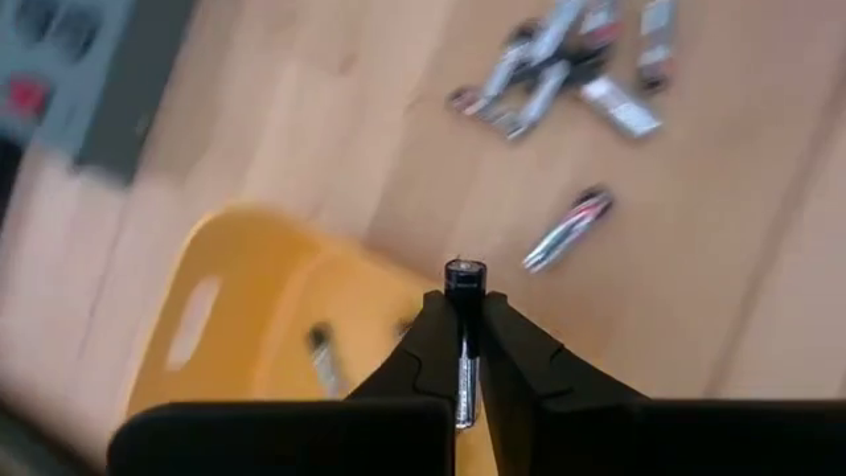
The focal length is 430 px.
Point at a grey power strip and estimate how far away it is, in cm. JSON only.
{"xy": [89, 50], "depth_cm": 25.3}
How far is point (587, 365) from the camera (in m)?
0.07
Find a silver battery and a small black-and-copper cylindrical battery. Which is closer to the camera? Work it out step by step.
Silver battery: pixel (624, 110), depth: about 20.7 cm
Small black-and-copper cylindrical battery: pixel (465, 273), depth: about 10.0 cm
Compare the depths: 10.0 < 20.7
Closer: small black-and-copper cylindrical battery
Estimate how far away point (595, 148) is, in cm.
21.7
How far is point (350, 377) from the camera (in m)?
0.24
